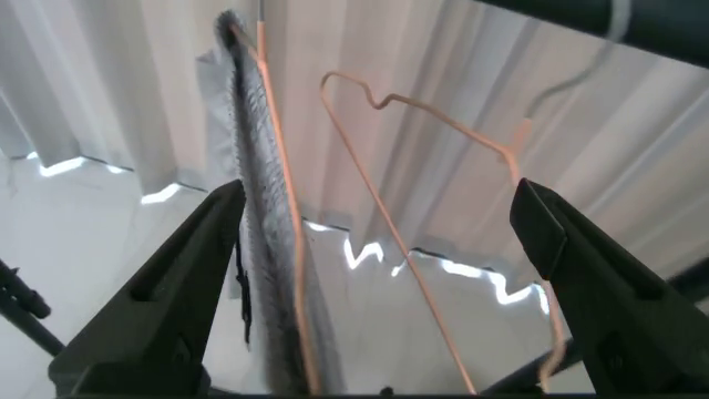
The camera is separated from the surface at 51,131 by 1.294 metres.
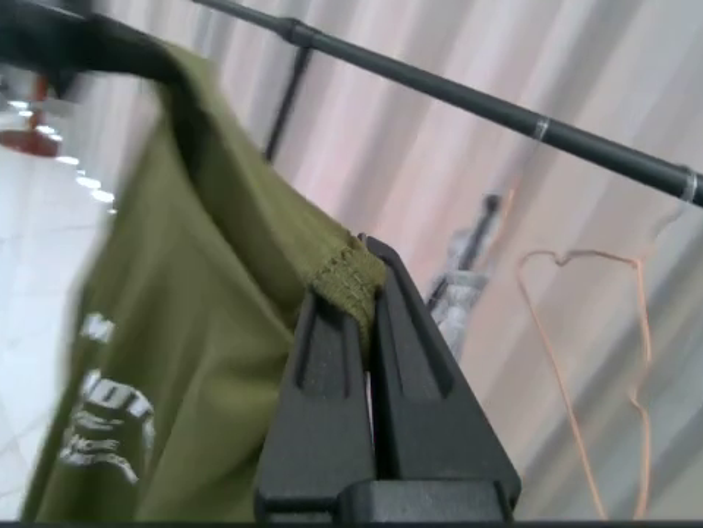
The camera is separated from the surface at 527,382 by 1.228 metres.
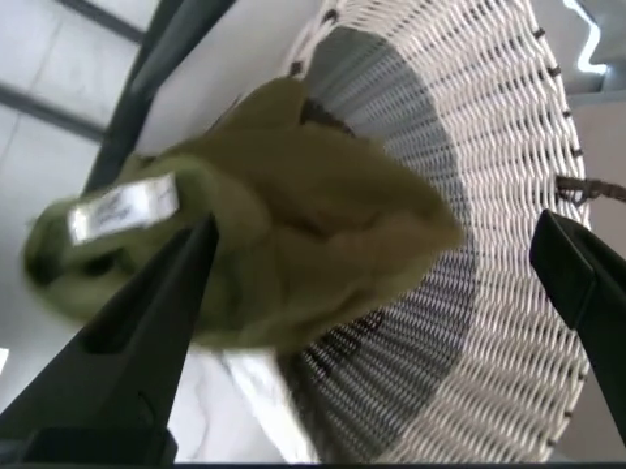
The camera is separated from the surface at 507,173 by 0.412 metres.
